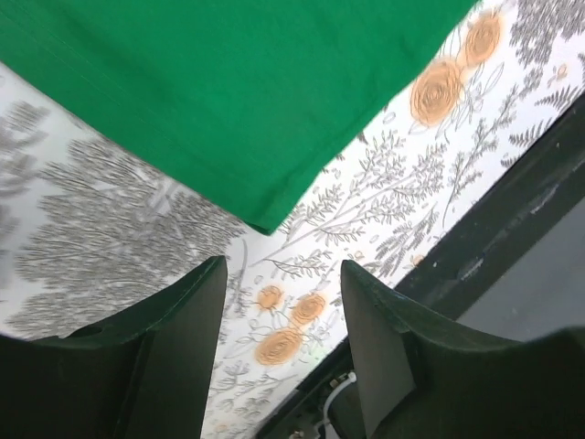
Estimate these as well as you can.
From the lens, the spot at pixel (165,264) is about 208 mm away.
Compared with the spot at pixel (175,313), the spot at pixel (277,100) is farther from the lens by 96 mm.
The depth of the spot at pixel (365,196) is 243 mm.
